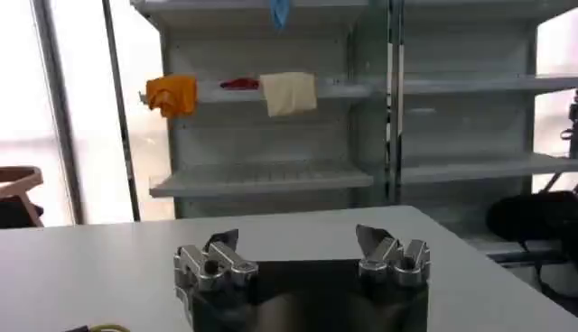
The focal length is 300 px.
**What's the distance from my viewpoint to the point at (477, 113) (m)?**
1.58

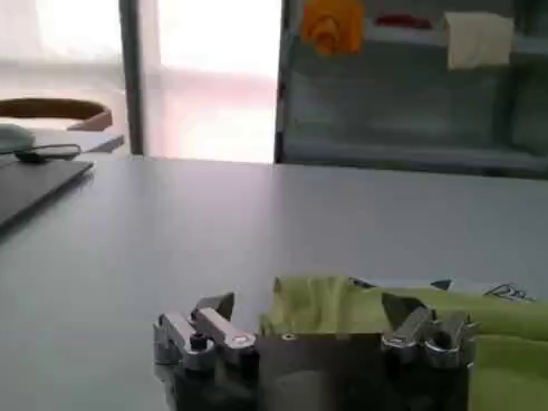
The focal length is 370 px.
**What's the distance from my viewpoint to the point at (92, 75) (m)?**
1.77

